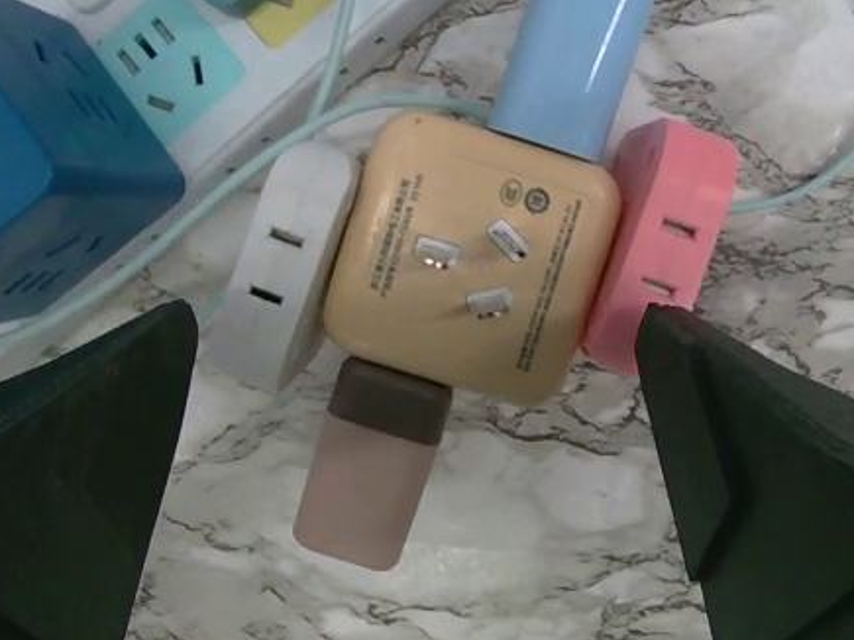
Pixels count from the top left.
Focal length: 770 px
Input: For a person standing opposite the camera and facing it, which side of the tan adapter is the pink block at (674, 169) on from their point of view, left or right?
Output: Left.
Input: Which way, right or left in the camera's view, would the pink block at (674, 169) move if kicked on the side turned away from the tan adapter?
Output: Left.
